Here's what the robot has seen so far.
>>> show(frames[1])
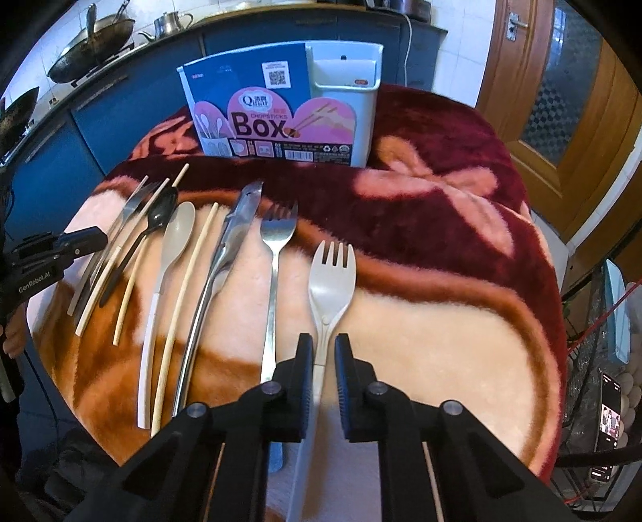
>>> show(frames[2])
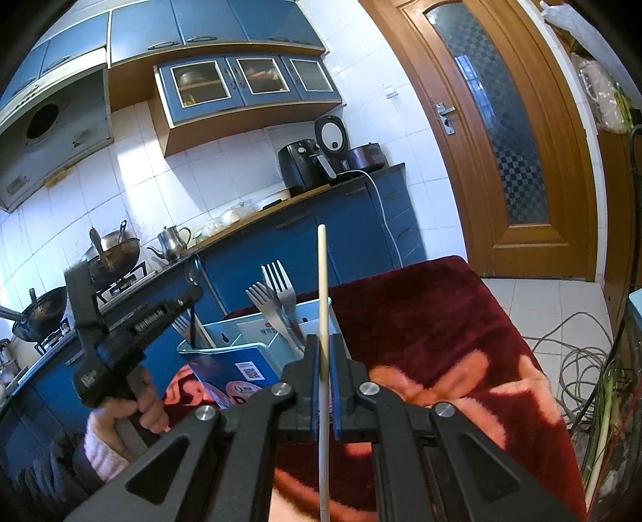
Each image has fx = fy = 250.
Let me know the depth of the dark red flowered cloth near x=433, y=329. It's 11.1 in away.
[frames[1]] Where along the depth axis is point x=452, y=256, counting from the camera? The depth is 5.9 in.
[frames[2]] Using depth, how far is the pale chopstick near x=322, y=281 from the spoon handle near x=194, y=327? They're about 8.8 in apart.
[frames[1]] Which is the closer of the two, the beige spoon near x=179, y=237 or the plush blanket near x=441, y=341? The plush blanket is closest.
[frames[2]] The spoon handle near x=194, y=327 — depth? That's 11.0 in.
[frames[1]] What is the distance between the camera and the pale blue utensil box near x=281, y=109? Close to 6.4 in.
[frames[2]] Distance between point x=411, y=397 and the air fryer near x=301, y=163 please It's about 45.4 in.
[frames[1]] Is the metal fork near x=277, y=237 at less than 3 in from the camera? No.
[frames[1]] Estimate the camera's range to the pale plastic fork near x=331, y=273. Depth: 5.5 in.
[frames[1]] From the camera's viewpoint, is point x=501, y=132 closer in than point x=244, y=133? No.
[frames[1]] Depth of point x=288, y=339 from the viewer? Point x=288, y=339 sits about 5.1 in away.
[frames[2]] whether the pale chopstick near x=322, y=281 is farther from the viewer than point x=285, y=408 Yes.
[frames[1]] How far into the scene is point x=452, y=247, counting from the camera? Roughly 6.0 in from the viewpoint.
